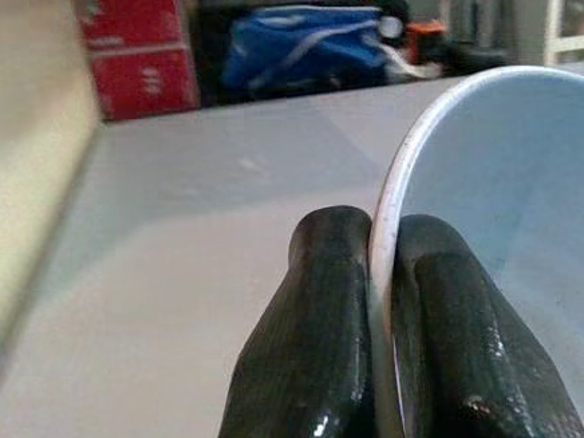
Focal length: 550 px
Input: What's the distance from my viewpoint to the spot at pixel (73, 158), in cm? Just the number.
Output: 64.6
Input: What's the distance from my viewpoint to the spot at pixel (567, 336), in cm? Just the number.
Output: 16.1
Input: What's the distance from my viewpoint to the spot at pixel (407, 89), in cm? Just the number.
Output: 84.5
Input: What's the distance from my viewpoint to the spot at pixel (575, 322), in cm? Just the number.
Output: 16.2
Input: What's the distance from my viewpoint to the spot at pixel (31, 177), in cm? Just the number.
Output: 49.0
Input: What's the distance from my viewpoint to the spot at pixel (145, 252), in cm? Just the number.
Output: 45.4
